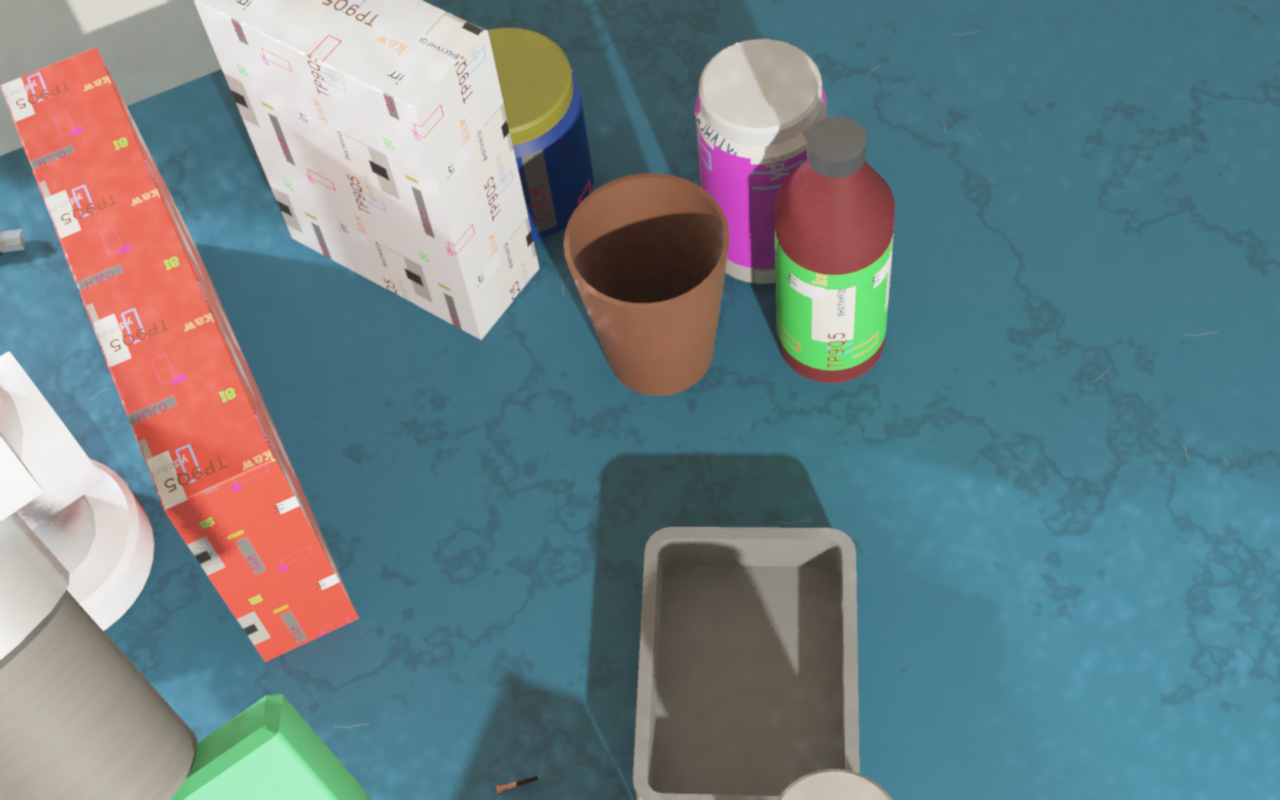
By my estimate, the jar at [755, 141] is 96.5 cm from the camera.
Of the bottle at [833, 257] and the point at [963, 146], the camera is farther from the point at [963, 146].
In the depth comparison of the box at [176, 359] and the cup at [651, 263], the closer one is the box.
Measured from the camera, the farther of the point at [882, 266] and the point at [191, 110] is the point at [191, 110].
